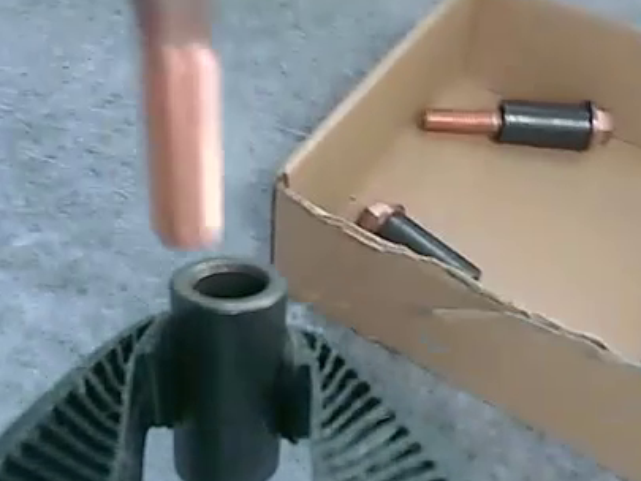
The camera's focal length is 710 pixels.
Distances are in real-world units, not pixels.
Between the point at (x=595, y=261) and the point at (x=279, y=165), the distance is 0.123 m.
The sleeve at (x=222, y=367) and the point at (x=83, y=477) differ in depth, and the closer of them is the point at (x=83, y=477).
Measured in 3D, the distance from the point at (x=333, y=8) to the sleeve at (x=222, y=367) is 0.298 m.
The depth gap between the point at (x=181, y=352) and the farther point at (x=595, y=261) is 0.154 m.
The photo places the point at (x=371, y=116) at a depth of 0.254 m.
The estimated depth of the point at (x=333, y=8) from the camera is 0.370 m.
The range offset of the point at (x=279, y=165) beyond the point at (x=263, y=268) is 0.170 m.
